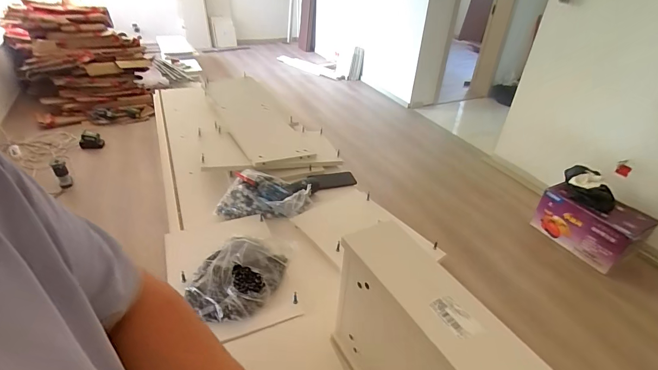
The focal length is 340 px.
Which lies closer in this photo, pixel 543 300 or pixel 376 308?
pixel 376 308

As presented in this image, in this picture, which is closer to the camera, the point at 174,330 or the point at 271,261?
the point at 174,330

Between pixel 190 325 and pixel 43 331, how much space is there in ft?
0.62

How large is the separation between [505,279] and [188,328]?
233.5cm

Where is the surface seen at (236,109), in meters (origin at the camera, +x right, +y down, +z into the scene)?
(-0.453, -0.370, 1.698)

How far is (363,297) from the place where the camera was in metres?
0.62

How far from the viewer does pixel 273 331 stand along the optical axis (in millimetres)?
722

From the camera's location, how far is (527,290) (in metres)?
2.25

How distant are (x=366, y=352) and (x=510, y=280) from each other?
2.00 metres

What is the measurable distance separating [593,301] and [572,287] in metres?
0.16

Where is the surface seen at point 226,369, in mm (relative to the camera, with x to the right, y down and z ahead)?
(-119, 215, 401)

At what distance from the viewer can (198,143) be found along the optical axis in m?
1.58

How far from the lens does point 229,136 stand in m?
1.50

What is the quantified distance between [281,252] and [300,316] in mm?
172

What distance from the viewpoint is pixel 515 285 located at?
2.26 metres

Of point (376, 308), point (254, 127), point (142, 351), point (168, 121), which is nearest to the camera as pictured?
point (142, 351)

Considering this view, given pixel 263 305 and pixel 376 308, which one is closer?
pixel 376 308

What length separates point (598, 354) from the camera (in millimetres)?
2131

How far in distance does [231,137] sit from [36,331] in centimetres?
132.5

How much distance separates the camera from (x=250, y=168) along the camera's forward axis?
1.22 meters

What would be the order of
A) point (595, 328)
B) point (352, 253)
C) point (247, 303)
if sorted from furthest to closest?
point (595, 328), point (247, 303), point (352, 253)

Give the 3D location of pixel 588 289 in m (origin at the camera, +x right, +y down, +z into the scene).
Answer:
(1.705, 0.686, 2.263)

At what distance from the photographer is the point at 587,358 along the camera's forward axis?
83.08 inches
